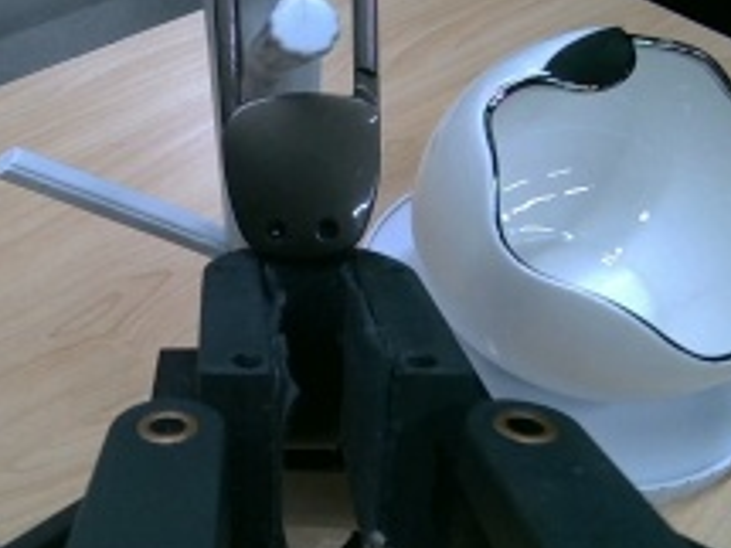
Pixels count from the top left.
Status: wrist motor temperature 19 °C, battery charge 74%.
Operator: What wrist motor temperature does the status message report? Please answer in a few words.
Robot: 19 °C
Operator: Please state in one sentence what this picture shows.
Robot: The picture shows a black gripper over a wooden-patterned surface, with a glossy white bowl with a dark, wavy rim to its right.
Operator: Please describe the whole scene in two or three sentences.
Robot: A black gripper extends from the bottom of the view over a light surface with a wood-grain pattern. On the right is a shiny white bowl with a wavy, dark-edged opening, tilted on a pale round base. Beyond the gripper's tips are a dark, glossy rounded piece and some silver-grey parts.
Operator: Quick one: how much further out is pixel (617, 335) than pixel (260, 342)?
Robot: ~14.9 cm
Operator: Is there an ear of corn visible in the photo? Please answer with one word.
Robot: No
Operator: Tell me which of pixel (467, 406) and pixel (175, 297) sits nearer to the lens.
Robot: Pixel (467, 406)
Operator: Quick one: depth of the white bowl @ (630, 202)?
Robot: ~32.5 cm
